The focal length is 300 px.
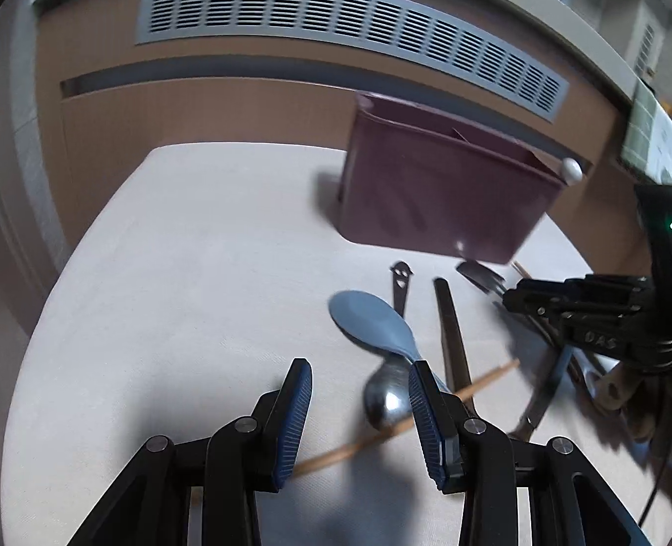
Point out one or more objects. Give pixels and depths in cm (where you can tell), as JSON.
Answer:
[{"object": "blue spoon", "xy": [372, 317], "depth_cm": 17.5}, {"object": "wood-panelled wall", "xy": [209, 117], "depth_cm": 32.0}, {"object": "grey vent grille", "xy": [338, 18]}, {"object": "metal spoon", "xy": [387, 396], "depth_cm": 15.1}, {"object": "wooden chopstick", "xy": [486, 381], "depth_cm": 16.6}, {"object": "white table", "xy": [170, 260], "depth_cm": 19.4}]

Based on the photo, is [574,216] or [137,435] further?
[574,216]

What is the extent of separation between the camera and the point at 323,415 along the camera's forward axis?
140 millimetres

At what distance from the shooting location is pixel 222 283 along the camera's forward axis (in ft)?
0.621

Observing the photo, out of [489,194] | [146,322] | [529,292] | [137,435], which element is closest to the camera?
[137,435]

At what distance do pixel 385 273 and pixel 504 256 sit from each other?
0.428 ft

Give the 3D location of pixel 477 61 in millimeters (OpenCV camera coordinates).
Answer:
(173, -274, 287)

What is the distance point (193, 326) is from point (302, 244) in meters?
0.103

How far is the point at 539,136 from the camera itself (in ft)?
1.200

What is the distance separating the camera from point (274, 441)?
0.237ft

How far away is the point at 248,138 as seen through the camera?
348 mm

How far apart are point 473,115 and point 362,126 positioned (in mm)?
264

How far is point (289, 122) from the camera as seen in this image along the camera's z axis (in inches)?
13.49

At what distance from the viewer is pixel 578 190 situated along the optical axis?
1.399 ft

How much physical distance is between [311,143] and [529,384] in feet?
1.162

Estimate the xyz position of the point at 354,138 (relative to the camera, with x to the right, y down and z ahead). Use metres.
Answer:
(0.012, -0.097, 0.203)

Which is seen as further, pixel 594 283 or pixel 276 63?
pixel 276 63

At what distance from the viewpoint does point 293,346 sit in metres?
0.166
